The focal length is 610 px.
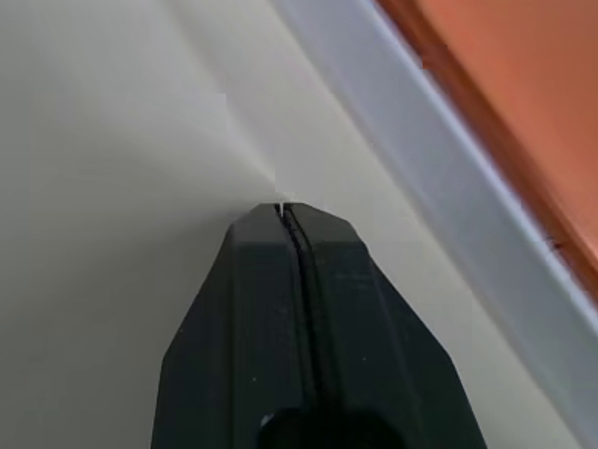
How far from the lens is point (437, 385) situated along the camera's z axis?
65 mm

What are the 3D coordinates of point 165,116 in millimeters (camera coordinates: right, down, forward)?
(-23, -18, 100)

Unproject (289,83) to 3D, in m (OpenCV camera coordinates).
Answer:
(-0.002, -0.026, 0.113)

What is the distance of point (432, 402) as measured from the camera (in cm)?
6.3

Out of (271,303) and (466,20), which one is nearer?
(271,303)

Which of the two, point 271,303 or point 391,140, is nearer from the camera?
point 271,303

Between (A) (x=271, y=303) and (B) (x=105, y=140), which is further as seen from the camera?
(B) (x=105, y=140)

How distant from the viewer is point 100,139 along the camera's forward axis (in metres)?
0.09

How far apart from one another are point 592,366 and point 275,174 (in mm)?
61

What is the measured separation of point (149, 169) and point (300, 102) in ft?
0.11

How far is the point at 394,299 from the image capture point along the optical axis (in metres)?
0.07

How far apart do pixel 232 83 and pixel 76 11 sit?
0.03 m

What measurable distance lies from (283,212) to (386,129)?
0.114 ft

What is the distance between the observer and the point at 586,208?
0.10 metres

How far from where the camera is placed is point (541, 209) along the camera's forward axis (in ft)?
0.34

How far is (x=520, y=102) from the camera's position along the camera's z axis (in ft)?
0.35

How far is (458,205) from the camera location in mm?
111

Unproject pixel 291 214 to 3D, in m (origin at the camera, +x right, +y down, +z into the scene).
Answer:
(-0.001, -0.002, 0.090)

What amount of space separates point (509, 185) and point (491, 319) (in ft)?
0.09

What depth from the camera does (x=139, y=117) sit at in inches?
3.85

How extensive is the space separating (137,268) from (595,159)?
0.08 meters
